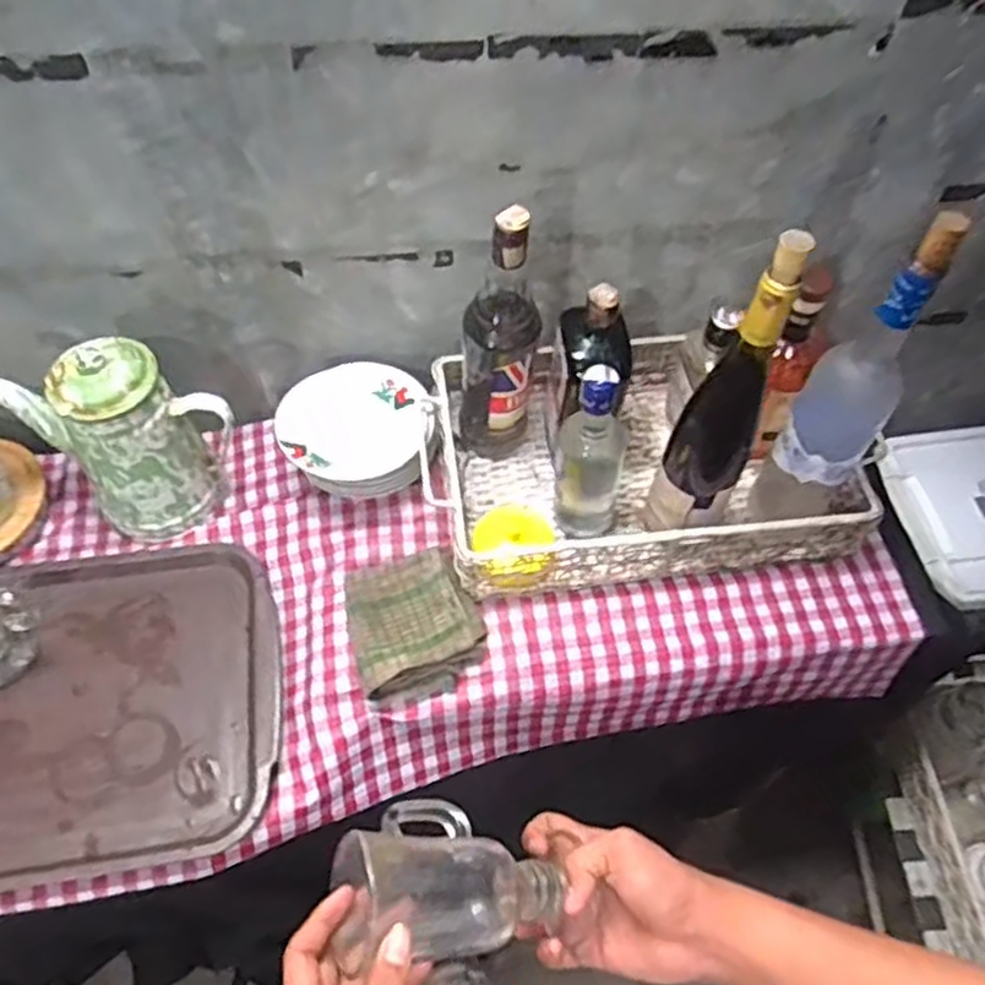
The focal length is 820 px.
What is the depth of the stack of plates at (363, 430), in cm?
86.7
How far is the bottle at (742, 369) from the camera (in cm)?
69.7
